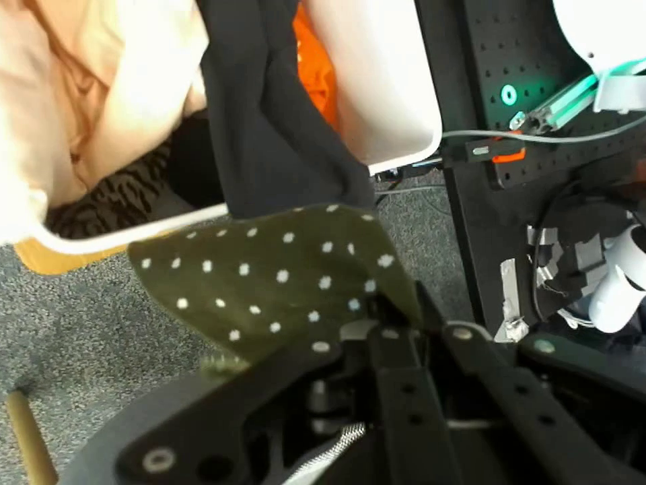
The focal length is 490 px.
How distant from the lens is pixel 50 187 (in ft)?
0.928

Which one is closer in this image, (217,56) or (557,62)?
(217,56)

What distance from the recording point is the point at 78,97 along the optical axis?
33.5 cm

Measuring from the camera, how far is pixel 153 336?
110.4 cm

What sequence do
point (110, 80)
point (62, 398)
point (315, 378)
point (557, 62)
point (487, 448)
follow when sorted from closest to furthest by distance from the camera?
point (487, 448) < point (315, 378) < point (110, 80) < point (557, 62) < point (62, 398)

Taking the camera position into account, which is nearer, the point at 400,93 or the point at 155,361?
the point at 400,93

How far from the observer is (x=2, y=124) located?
0.828 ft

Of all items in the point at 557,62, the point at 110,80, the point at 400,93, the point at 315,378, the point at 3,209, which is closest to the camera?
the point at 315,378

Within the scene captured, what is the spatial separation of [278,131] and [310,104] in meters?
0.038

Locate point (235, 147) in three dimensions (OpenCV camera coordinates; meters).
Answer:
(-0.059, -0.064, 0.331)

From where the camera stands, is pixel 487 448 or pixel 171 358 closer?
pixel 487 448

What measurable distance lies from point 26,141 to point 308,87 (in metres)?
0.249

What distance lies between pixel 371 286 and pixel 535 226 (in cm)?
45.6

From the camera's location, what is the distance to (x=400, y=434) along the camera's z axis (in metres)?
0.084

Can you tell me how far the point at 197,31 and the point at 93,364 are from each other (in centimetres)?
90.0

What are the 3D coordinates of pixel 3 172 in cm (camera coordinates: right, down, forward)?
(-16.6, -3.7, 25.3)

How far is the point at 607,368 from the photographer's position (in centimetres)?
11.4

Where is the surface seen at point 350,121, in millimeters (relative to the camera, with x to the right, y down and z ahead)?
(26, -114, 467)

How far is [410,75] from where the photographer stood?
39.1 centimetres

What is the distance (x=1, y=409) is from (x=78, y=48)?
919 millimetres

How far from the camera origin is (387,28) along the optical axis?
15.60 inches

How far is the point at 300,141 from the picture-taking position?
13.59 inches

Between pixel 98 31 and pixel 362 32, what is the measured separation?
0.209 m
